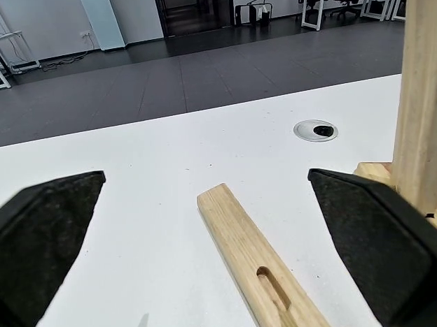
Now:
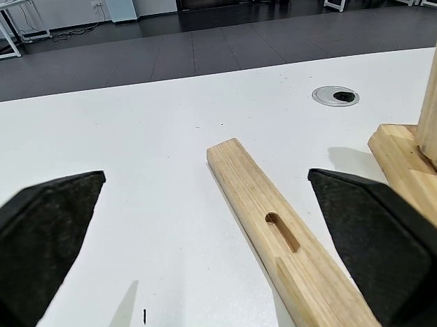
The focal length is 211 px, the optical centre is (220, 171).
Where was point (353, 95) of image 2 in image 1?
[332, 129]
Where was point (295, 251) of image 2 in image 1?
[286, 308]
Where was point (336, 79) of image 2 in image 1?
[315, 112]
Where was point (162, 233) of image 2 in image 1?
[157, 291]
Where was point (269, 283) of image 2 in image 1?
out of view
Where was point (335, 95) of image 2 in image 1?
[315, 129]
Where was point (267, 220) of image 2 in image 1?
[258, 274]
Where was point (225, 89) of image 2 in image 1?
[212, 127]
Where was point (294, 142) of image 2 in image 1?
[280, 182]
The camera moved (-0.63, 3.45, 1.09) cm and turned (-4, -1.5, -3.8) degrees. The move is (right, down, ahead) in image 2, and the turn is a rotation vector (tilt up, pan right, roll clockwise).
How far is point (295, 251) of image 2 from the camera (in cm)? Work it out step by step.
In image 1: (286, 308)
Lens distortion: small
Without the rotation = (286, 308) rotated by (4, 1.5, 3.8) degrees = (281, 293)
Disparity in y = 293 - 251 = 42 px
Pixels from centre = 293 - 171 = 122 px
Depth = (focal length × move down - pixels from centre × move ahead) / disparity = (211 × 3.45 - 122 × 1.09) / 42 = (727.95 - 132.98) / 42 = 594.97 / 42 = 14.2 cm
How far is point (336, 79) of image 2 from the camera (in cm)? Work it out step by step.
In image 1: (315, 112)
Lens distortion: small
Without the rotation = (315, 112) rotated by (4, 1.5, 3.8) degrees = (328, 102)
Disparity in y = 102 - 79 = 23 px
Pixels from centre = 102 - 171 = -69 px
Depth = (focal length × move down - pixels from centre × move ahead) / disparity = (211 × 3.45 - (-69) × 1.09) / 23 = (727.95 - (-75.21)) / 23 = 803.16 / 23 = 34.9 cm
